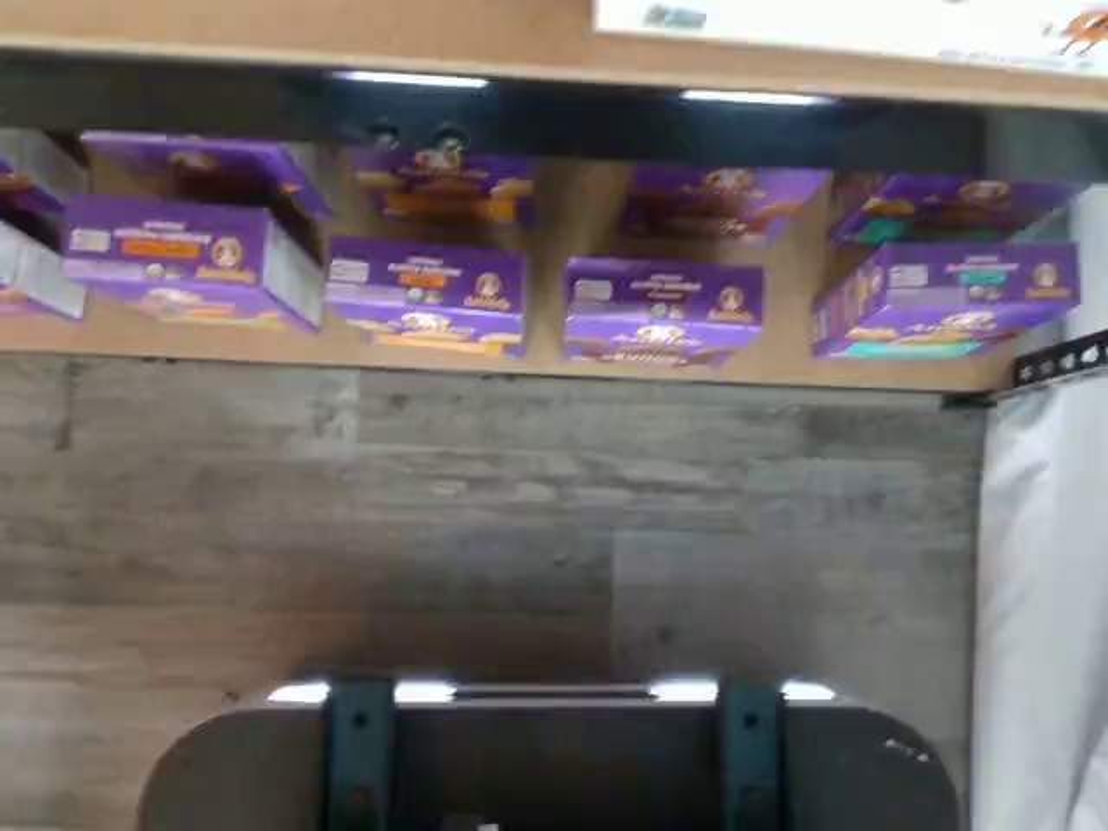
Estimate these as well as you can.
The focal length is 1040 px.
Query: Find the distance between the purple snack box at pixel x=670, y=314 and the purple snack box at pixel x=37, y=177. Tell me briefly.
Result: About 51.2 centimetres.
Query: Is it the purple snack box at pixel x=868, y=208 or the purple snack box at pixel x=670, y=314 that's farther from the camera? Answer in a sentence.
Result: That would be the purple snack box at pixel x=868, y=208.
